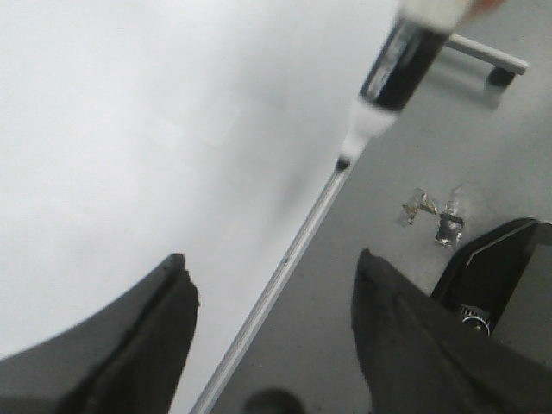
Between the point at x=255, y=390 and the point at x=479, y=40, what's the distance in cm?
102.6 cm
How long would a straight line from the point at x=70, y=21 to the point at x=523, y=133 be in cm?
107.8 cm
The point at x=417, y=185 — depth in cm?
103.1 cm
